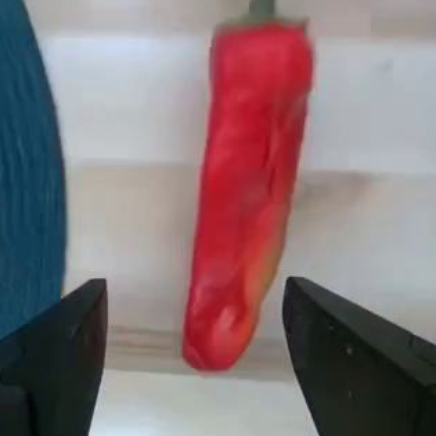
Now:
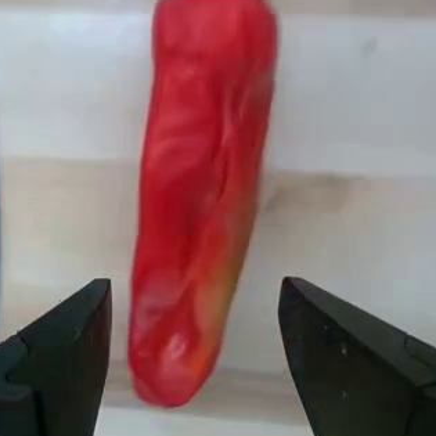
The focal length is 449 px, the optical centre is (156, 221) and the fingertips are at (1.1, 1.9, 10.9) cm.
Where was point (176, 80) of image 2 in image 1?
[232, 102]
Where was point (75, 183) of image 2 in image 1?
[134, 182]
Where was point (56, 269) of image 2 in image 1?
[115, 256]
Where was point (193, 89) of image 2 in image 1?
[246, 109]
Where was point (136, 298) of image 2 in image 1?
[195, 279]
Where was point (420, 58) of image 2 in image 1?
[429, 76]
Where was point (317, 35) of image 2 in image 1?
[343, 56]
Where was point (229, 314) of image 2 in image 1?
[269, 292]
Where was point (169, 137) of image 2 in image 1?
[227, 149]
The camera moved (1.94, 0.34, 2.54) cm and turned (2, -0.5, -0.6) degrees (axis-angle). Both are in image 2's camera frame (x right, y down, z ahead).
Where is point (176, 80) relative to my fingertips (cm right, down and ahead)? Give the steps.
Same point in image 1: (232, 102)
Lens distortion: small
Corrected for the turn = (232, 102) rotated by (-2, 0.5, 0.6) degrees = (237, 119)
Disparity in x = 237 - 176 = 61 px
Pixels from centre = 237 - 156 = 81 px
Depth = (focal length * move right - pixels from centre * move ahead) / disparity = (449 * 1.94 - 81 * 2.54) / 61 = (871.06 - 205.74) / 61 = 665.32 / 61 = 10.9 cm
Right of the camera = (x - centre x) * depth / focal length = (176 - 156) * 10.9 / 449 = 0.5 cm
Down from the camera = (y - centre y) * depth / focal length = (80 - 221) * 10.9 / 449 = -3.4 cm
Offset = (right, down, depth) - fingertips = (0.5, -3.4, 10.9) - (1.1, 1.9, 10.9) = (-0.6, -5.3, 0.0) cm
Is that point where the fingertips would close? no
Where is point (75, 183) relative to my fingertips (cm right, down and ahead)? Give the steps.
Same point in image 1: (134, 182)
Lens distortion: small
Corrected for the turn = (134, 182) rotated by (-2, 0.5, 0.6) degrees = (138, 198)
Disparity in x = 138 - 75 = 63 px
Pixels from centre = 138 - 156 = -18 px
Depth = (focal length * move right - pixels from centre * move ahead) / disparity = (449 * 1.94 - (-18) * 2.54) / 63 = (871.06 - (-45.72)) / 63 = 916.78 / 63 = 14.6 cm
Right of the camera = (x - centre x) * depth / focal length = (75 - 156) * 14.6 / 449 = -2.6 cm
Down from the camera = (y - centre y) * depth / focal length = (183 - 221) * 14.6 / 449 = -1.2 cm
Offset = (right, down, depth) - fingertips = (-2.6, -1.2, 14.6) - (1.1, 1.9, 10.9) = (-3.7, -3.1, 3.7) cm
Is that point where the fingertips would close? no
